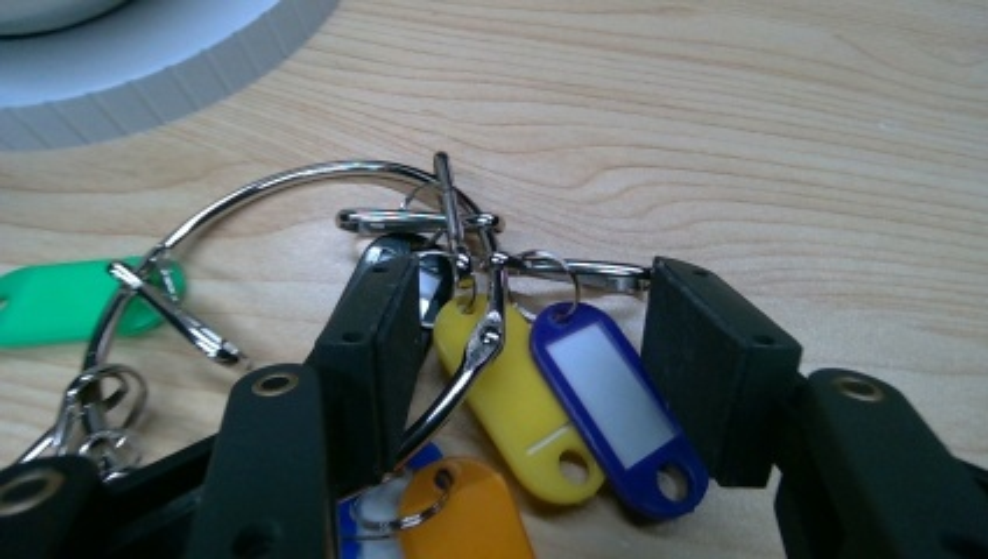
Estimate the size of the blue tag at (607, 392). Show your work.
True size: about 4.7 cm
Opposite edges: (554, 306), (683, 514)
Apparent size = sqrt((683 - 554)^2 + (514 - 306)^2) = 245 px
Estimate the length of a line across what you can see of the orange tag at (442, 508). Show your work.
True size: about 2.1 cm
Opposite edges: (399, 508), (516, 508)
Apparent size = 516 - 399 = 117 px
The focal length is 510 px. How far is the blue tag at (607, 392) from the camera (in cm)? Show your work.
Distance = focal length * true size / apparent size = 510 * 4.7 / 245 = 9.8 cm
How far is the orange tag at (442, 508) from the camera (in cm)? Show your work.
Distance = focal length * true size / apparent size = 510 * 2.1 / 117 = 9.2 cm
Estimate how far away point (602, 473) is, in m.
0.10
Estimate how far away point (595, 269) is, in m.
0.12
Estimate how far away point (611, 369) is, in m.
0.11
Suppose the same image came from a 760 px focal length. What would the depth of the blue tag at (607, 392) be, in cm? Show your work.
Distance = focal length * true size / apparent size = 760 * 4.7 / 245 = 14.6 cm
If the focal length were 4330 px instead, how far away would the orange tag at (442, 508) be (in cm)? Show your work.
Distance = focal length * true size / apparent size = 4330 * 2.1 / 117 = 77.7 cm
